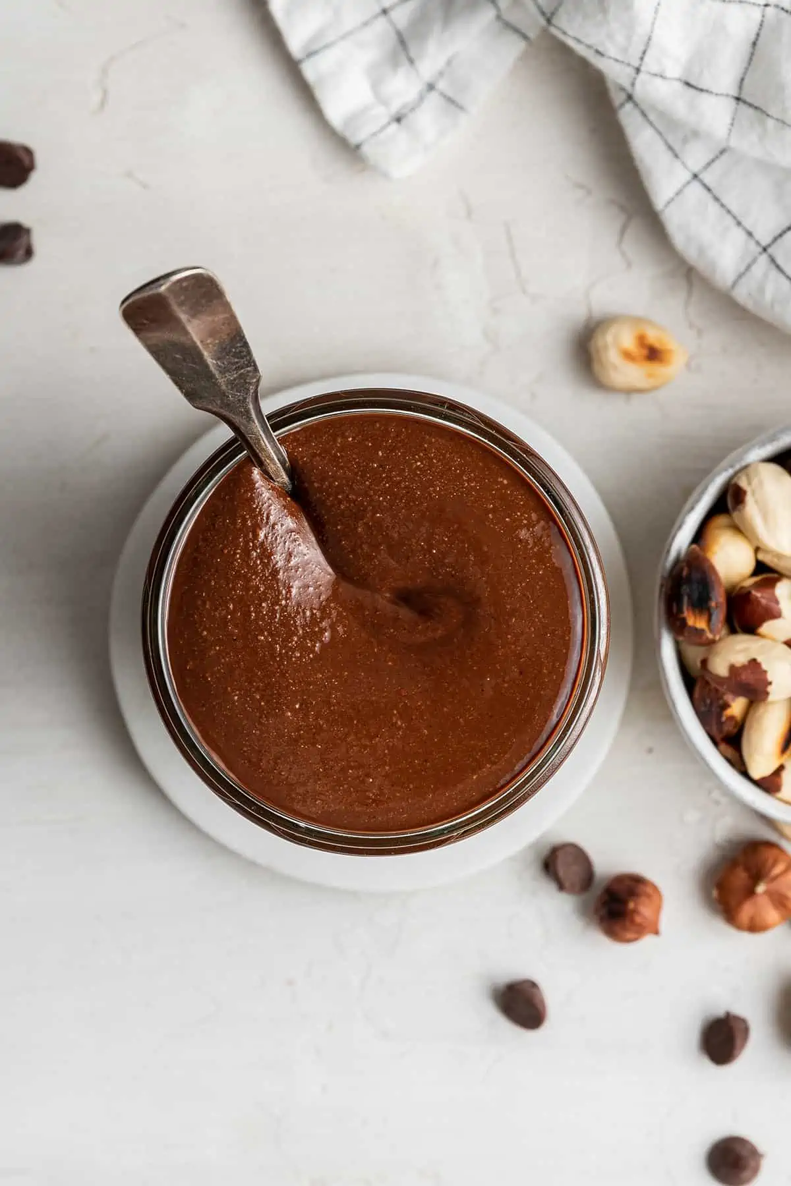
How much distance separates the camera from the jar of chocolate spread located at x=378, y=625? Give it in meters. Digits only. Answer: 0.324
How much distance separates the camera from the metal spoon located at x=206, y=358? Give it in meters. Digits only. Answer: 0.292
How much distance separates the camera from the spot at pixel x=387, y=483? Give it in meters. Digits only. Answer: 0.327
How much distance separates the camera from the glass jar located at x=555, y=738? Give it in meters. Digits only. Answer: 0.338
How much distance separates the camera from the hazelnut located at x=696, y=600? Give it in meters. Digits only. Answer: 0.352
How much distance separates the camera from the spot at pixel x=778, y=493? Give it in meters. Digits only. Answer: 0.357
